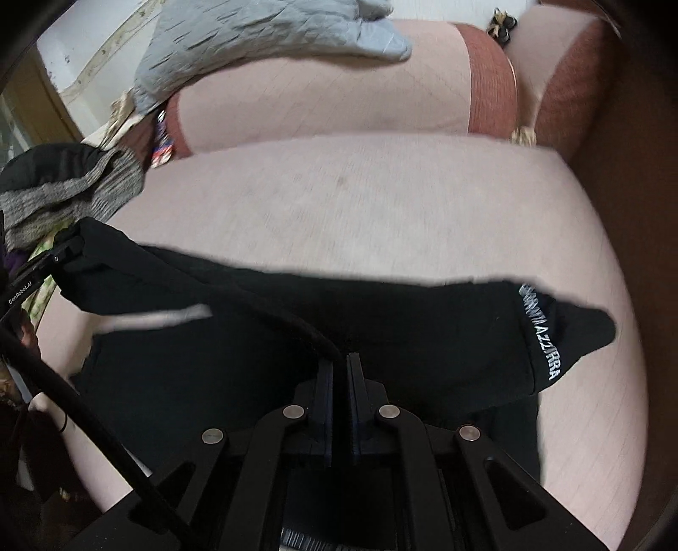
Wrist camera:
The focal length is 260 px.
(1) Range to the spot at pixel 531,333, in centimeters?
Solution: The camera is 15.1 cm from the spot at pixel 531,333.
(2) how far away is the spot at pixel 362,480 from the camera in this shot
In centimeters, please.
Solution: Approximately 11.3 cm.
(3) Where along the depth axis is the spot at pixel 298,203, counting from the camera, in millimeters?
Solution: Around 326 mm.
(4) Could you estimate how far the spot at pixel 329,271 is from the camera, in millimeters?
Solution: About 263 mm.
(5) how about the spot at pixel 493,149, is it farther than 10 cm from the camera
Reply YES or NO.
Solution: YES
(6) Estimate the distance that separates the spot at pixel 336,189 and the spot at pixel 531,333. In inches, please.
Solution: About 11.1 in, straight-line.
